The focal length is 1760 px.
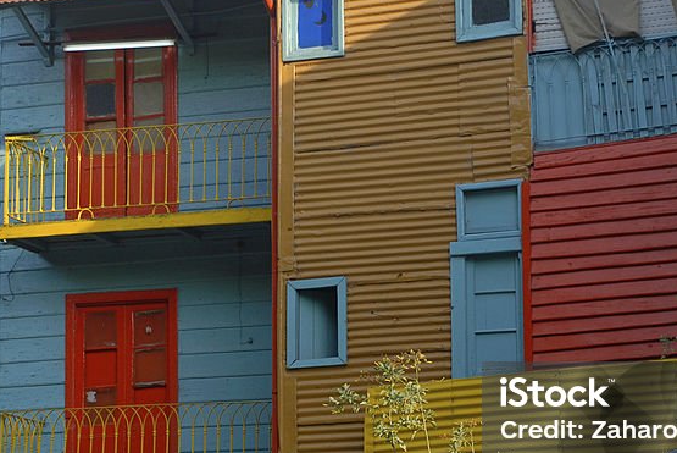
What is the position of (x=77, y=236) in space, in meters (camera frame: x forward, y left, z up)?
(20.24, 3.00, -0.11)

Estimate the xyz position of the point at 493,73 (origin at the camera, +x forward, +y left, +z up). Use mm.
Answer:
(18589, -1638, 1611)

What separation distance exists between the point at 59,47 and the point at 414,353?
6.12 metres

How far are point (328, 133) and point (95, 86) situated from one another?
350cm

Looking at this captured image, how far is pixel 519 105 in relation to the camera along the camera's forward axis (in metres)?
18.4

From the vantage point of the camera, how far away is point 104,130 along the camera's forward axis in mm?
20443

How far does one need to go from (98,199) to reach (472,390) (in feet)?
18.8

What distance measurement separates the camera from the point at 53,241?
67.0ft

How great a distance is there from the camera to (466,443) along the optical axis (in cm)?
1685

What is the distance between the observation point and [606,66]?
1820 centimetres

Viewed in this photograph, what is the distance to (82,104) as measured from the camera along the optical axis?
21002 millimetres

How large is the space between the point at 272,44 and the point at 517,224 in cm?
352

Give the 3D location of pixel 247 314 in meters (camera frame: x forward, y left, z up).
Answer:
(20.07, 1.05, -1.00)

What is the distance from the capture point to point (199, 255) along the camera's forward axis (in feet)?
66.8

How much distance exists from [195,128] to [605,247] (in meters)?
5.35

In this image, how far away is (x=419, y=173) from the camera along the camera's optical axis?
18666 millimetres

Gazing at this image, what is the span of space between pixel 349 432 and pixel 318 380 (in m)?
0.67

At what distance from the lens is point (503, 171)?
18.3 meters
